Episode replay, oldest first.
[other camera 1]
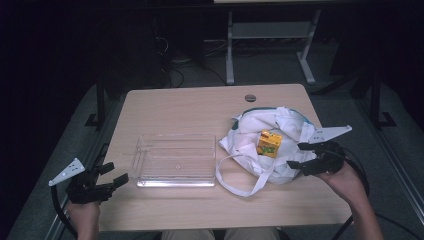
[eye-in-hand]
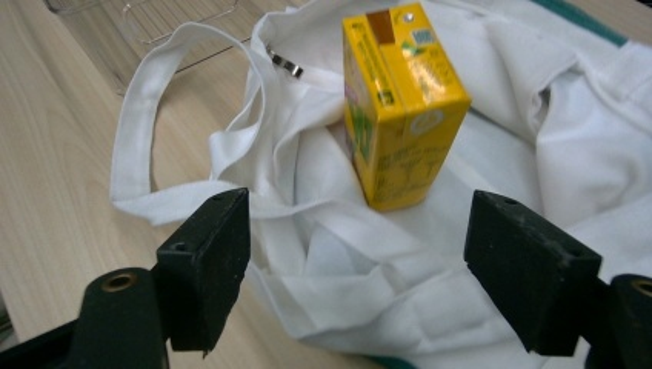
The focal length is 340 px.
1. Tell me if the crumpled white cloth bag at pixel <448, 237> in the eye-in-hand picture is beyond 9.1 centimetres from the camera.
yes
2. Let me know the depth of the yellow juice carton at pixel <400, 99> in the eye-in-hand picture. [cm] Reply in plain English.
The scene depth at the yellow juice carton at pixel <400, 99> in the eye-in-hand picture is 13.8 centimetres.
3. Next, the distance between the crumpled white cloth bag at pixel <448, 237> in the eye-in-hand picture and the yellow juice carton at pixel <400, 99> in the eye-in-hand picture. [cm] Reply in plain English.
The Euclidean distance from the crumpled white cloth bag at pixel <448, 237> in the eye-in-hand picture to the yellow juice carton at pixel <400, 99> in the eye-in-hand picture measures 12.0 centimetres.
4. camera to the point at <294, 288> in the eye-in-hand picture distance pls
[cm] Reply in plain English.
Along the camera's viewing axis, the point at <294, 288> in the eye-in-hand picture is 17.4 centimetres out.
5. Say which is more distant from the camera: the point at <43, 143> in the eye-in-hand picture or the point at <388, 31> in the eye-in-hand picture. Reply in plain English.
Comparing the point at <388, 31> in the eye-in-hand picture and the point at <43, 143> in the eye-in-hand picture, the more distant object is the point at <43, 143> in the eye-in-hand picture.
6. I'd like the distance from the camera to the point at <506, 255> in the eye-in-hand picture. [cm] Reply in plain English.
In camera coordinates, the point at <506, 255> in the eye-in-hand picture has a depth of 8.1 centimetres.
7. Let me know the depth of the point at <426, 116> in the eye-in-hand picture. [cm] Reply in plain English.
Looking through the camera, the point at <426, 116> in the eye-in-hand picture is about 14.0 centimetres away.
